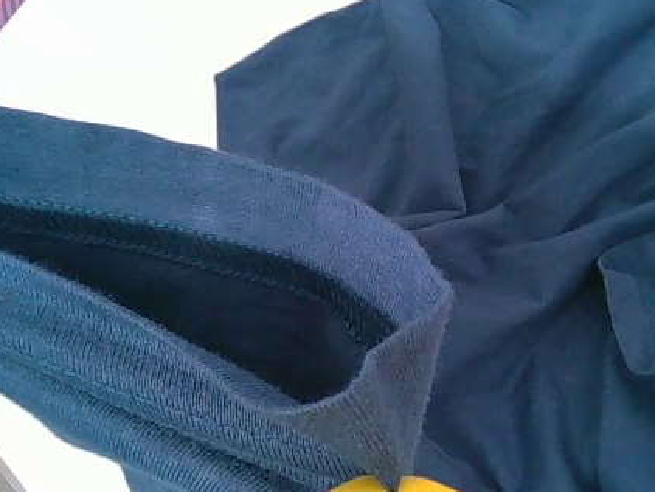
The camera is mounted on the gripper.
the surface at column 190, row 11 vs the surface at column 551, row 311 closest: surface at column 551, row 311
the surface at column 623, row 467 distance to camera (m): 0.240
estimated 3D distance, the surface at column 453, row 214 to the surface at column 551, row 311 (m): 0.069
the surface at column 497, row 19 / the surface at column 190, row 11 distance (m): 0.269
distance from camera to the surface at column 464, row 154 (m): 0.345
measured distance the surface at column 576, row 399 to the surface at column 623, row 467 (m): 0.039
